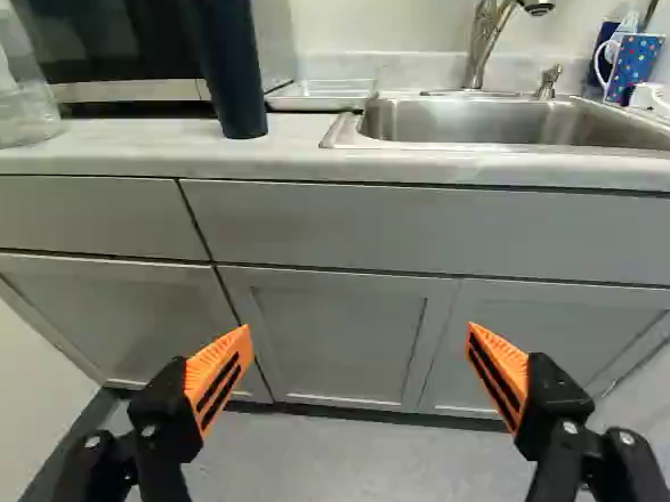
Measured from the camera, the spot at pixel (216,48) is 38.2 cm away.
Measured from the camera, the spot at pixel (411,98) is 73.7 cm away.
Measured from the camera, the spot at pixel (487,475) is 73.6 cm away.
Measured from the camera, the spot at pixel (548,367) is 11.4 cm away.
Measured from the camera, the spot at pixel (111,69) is 54.5 cm away.
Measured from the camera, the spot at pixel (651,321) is 45.8 cm away.
